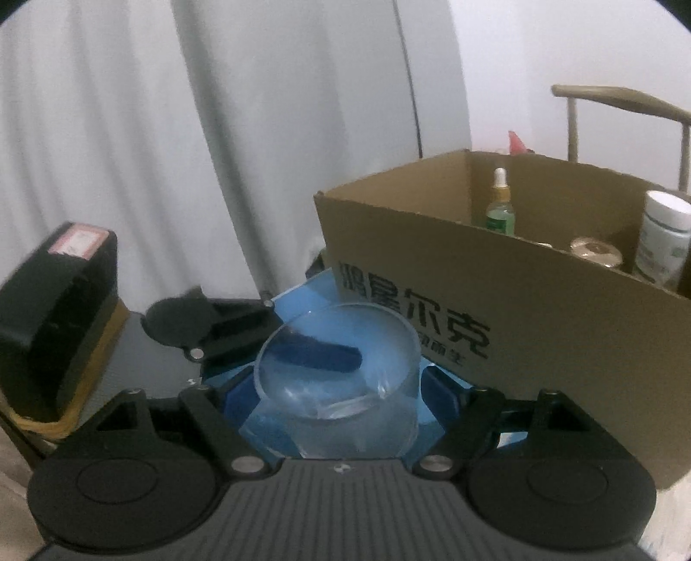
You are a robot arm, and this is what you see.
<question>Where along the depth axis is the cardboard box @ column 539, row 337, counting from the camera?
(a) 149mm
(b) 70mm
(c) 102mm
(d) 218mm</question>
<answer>a</answer>
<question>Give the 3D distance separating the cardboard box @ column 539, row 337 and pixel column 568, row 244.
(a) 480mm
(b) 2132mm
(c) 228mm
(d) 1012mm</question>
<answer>c</answer>
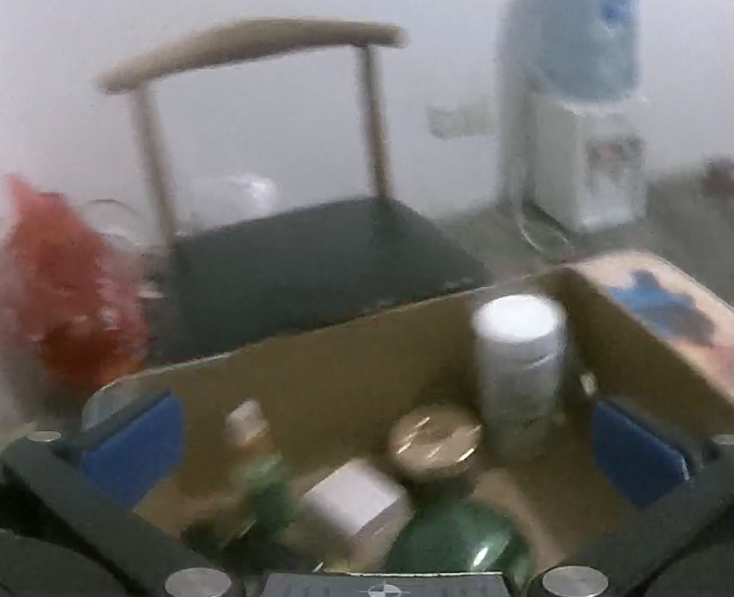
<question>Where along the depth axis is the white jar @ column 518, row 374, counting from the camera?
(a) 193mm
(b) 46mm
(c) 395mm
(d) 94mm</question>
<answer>c</answer>
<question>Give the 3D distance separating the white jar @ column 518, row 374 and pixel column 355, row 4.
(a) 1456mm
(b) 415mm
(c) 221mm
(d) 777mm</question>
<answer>a</answer>
